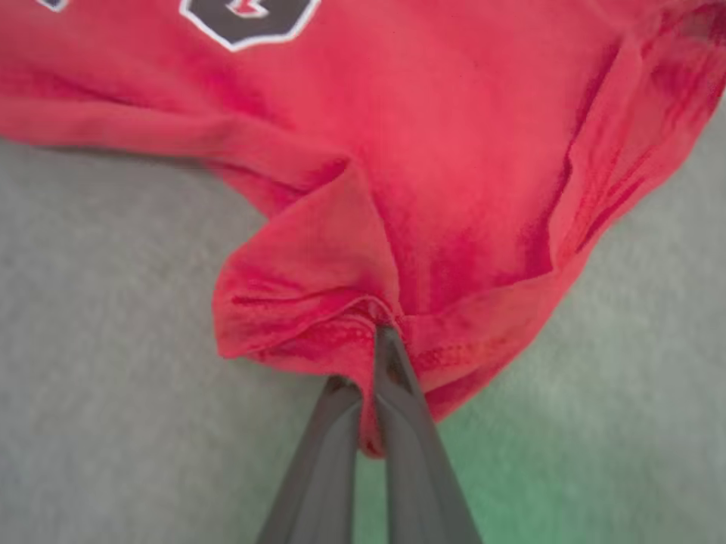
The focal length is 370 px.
The jersey near (x=413, y=151) is at a depth of 6 in.
From the look of it, point (x=184, y=227) is 5 in from the camera.
Seen from the camera, of point (x=233, y=32) and point (x=14, y=463) the further one is point (x=233, y=32).
Between point (x=668, y=264) and point (x=553, y=219), the one lying at greater depth is point (x=668, y=264).
